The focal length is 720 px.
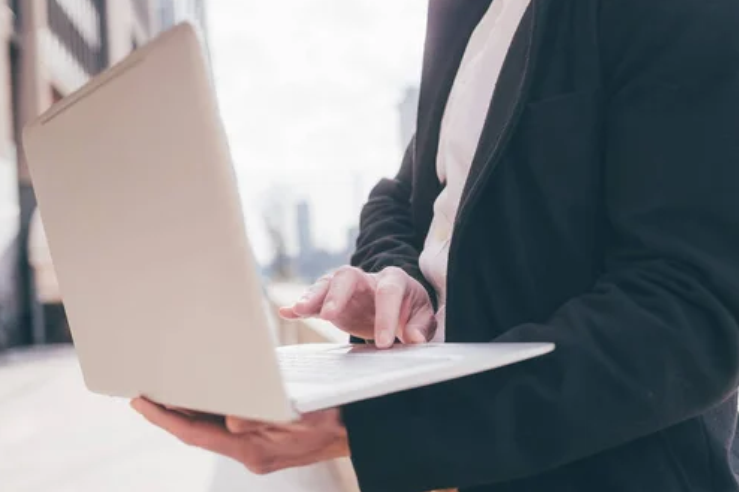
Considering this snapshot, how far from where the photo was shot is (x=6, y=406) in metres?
6.31

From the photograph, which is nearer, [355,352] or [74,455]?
[355,352]

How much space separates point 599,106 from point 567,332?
0.22m

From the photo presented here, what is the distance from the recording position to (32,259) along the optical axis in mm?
12523

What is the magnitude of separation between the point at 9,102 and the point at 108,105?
13915mm

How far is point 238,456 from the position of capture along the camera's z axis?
62 cm

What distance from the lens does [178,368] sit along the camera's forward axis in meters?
0.55

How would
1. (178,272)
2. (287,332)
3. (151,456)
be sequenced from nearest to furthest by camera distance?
(178,272) → (151,456) → (287,332)

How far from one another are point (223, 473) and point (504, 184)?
3563 mm

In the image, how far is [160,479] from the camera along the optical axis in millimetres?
3807

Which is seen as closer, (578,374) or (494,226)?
(578,374)

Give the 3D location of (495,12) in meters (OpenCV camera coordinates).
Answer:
(0.17, -0.31, 0.94)

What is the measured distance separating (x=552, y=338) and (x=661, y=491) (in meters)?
0.18

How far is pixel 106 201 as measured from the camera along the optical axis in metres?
0.60

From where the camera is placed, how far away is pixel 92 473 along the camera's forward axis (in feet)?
12.9

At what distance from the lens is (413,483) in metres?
0.58

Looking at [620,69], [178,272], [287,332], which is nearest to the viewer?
[178,272]

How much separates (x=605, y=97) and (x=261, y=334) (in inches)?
16.0

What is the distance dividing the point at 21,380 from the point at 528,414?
856 cm

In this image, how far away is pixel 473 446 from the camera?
57cm

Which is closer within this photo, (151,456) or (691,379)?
(691,379)

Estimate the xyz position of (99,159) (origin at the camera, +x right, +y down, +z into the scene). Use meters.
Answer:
(-0.22, -0.07, 0.59)

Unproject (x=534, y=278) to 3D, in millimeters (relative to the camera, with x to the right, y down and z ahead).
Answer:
(158, 31, 683)
